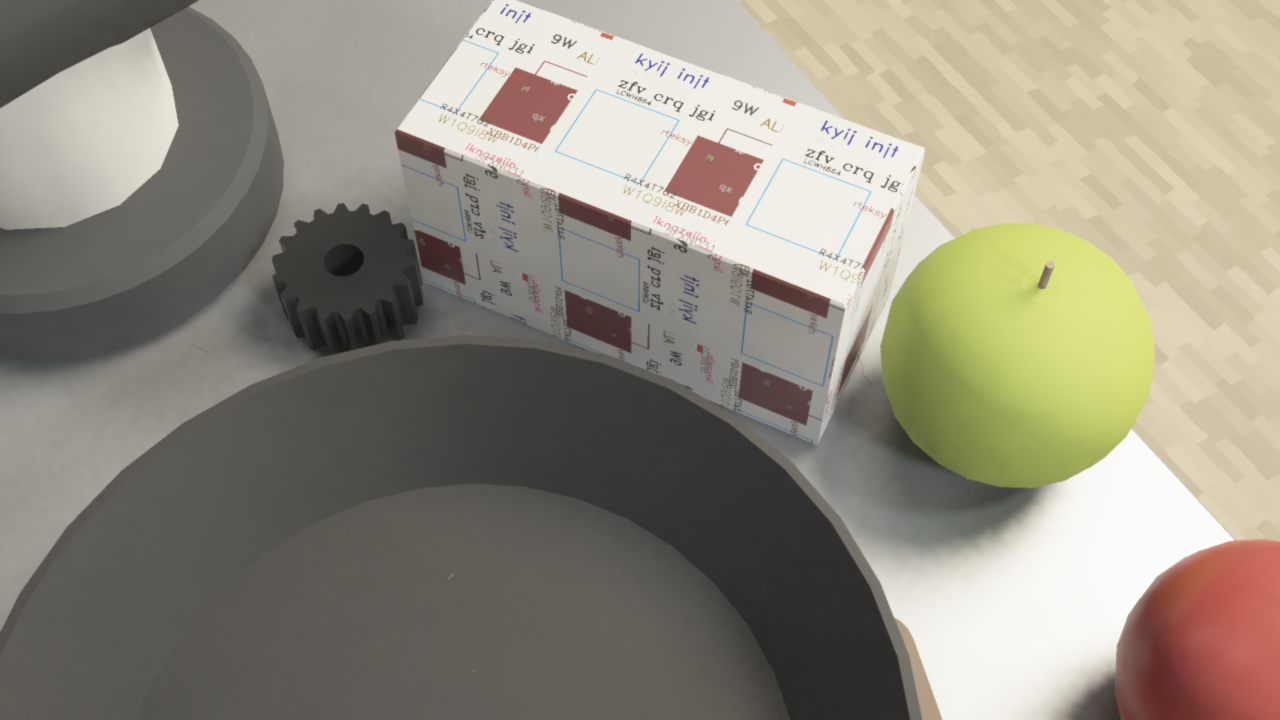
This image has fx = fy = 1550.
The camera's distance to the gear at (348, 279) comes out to 19.2in.
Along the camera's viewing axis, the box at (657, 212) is 17.0in out.
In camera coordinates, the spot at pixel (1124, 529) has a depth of 18.4in.
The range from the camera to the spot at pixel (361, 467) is 18.1in.
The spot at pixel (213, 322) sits 19.9in from the camera.
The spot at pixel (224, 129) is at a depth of 19.8in.
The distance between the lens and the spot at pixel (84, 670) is 16.4in.
